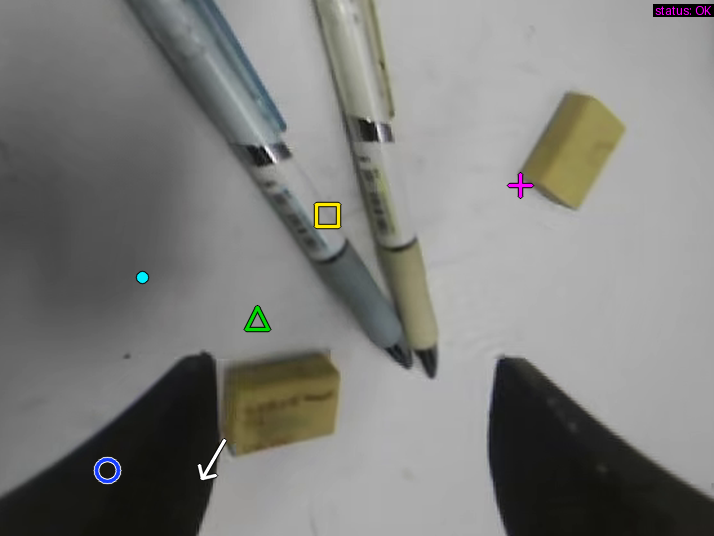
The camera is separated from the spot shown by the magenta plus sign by 21 cm.
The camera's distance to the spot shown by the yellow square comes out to 17 cm.
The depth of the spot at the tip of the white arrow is 11 cm.
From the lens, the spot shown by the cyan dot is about 16 cm away.
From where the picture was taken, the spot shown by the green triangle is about 18 cm away.
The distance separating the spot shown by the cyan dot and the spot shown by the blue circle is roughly 8 cm.
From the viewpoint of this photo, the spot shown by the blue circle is 8 cm away.
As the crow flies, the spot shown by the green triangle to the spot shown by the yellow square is 4 cm.
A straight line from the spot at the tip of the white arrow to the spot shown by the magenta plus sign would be 14 cm long.
